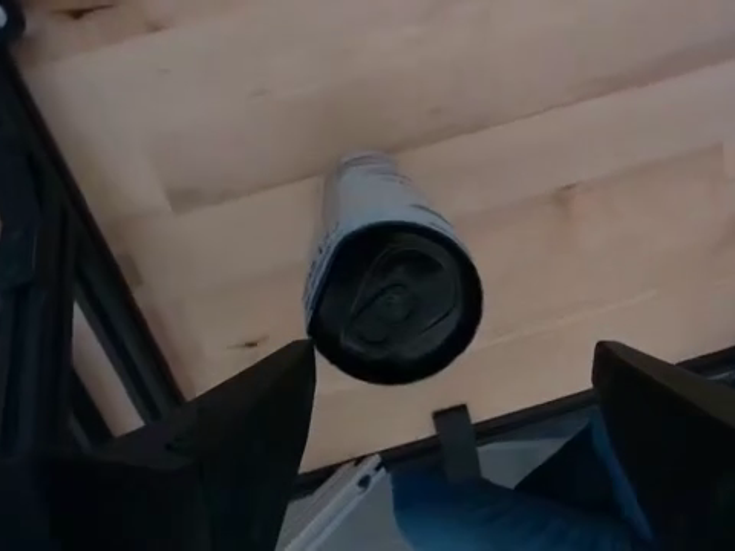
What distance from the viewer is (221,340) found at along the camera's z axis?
32.4 centimetres

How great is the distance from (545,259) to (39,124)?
0.295m

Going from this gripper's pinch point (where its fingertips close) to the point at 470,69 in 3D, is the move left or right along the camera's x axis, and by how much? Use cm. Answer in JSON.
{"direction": "right", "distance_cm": 3.6}

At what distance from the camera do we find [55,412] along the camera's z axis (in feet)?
0.740

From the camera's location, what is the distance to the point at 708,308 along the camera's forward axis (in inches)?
12.81

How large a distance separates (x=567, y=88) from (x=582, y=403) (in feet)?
0.719

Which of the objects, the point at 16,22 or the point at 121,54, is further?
the point at 121,54

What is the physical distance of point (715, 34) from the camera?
268mm

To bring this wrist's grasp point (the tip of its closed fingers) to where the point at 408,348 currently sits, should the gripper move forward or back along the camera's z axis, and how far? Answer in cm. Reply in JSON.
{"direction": "forward", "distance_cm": 4.8}

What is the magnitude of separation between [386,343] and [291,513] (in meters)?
0.236

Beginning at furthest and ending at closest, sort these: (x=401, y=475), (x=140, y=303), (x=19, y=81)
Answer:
(x=401, y=475)
(x=140, y=303)
(x=19, y=81)

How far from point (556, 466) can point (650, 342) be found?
11.8 centimetres

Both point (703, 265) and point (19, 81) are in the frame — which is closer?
point (19, 81)

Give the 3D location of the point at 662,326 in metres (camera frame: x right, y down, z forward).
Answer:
(0.209, 0.036, 0.329)

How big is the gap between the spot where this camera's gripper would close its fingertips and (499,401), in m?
0.259

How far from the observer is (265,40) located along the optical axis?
268 millimetres

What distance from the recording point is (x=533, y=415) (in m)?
0.351

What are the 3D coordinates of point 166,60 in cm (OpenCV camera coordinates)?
(-10.4, -11.2, 27.1)

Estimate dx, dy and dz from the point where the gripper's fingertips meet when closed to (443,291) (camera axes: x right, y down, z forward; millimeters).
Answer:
(2, -15, 43)

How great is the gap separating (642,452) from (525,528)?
31.4cm

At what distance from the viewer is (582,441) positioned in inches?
14.06

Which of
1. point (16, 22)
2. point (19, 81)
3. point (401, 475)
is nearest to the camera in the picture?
point (16, 22)

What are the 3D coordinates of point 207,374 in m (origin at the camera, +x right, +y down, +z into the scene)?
(-0.102, 0.064, 0.331)

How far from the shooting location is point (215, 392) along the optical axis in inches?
3.11

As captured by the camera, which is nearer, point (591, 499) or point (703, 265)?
point (703, 265)

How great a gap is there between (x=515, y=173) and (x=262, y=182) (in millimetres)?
149

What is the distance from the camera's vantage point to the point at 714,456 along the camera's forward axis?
2.60 inches
